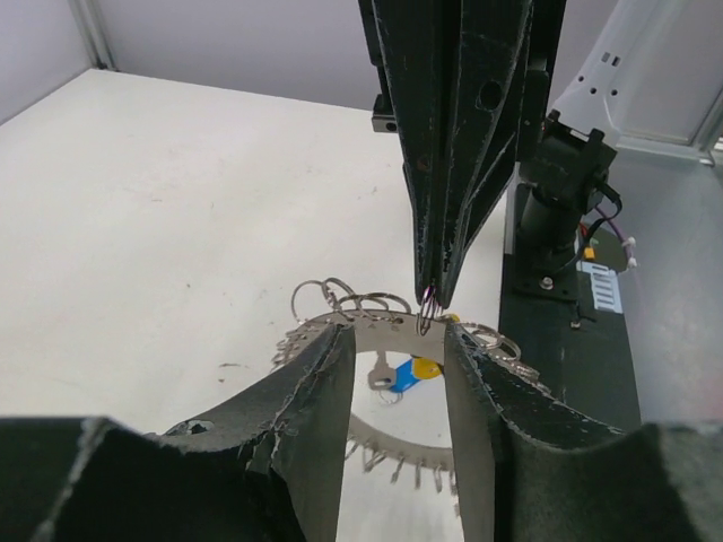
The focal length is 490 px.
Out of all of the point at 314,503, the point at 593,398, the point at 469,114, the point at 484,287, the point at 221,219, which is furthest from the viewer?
the point at 221,219

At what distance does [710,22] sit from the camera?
604 mm

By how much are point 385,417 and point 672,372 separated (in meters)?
0.272

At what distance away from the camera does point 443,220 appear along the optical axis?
0.579 ft

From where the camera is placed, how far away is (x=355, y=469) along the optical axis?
365mm

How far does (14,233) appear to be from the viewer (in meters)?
0.542

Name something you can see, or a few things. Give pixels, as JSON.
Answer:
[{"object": "blue tag", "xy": [407, 375]}, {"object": "keyring", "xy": [391, 339]}]

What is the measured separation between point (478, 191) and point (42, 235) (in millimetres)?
519

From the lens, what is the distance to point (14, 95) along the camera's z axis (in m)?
0.714

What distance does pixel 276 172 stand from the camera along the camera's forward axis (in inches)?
24.78

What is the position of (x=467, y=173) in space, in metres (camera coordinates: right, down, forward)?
(0.037, -0.034, 0.168)

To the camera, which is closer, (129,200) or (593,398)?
(593,398)

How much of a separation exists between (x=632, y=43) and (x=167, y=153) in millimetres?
546

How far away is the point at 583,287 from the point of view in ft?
1.644

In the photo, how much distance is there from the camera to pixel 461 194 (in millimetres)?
172

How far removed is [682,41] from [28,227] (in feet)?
2.732

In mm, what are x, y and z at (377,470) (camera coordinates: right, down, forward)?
(13, 150, 366)

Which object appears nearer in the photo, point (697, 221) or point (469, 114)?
point (469, 114)
